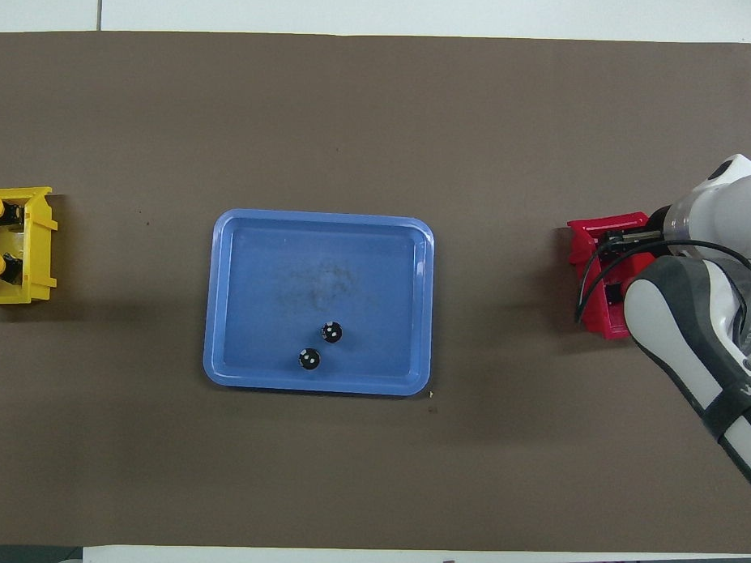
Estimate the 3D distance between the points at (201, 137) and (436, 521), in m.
0.69
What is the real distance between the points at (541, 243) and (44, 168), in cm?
79.0
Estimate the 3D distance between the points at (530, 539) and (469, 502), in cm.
10.2
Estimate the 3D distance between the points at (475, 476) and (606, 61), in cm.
68.3
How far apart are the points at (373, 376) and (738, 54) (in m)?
0.78
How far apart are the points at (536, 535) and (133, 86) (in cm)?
92.5
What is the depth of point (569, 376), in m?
0.84
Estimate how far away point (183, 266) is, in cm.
85.7
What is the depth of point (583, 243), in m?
0.82
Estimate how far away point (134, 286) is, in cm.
85.3
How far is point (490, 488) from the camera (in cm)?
81.7
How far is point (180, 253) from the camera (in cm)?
86.4
